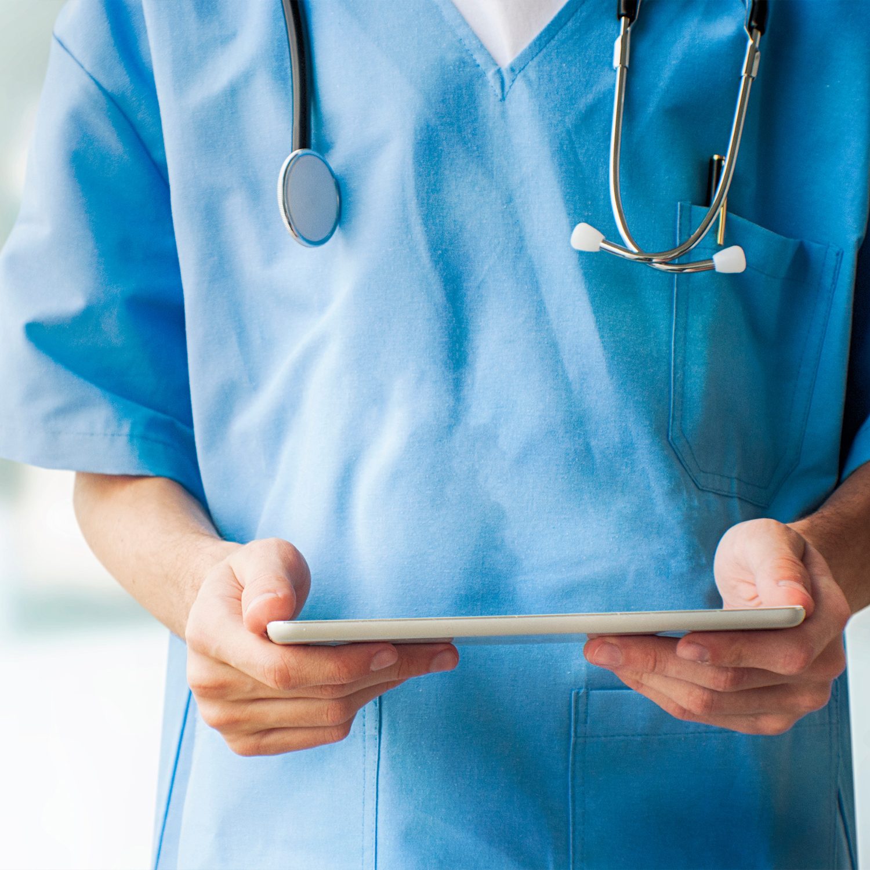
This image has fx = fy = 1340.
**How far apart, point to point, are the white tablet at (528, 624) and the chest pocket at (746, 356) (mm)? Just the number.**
258

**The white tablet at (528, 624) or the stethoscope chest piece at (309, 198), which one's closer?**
white tablet

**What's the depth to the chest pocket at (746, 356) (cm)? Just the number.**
71.8

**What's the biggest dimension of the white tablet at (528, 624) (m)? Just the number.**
0.210

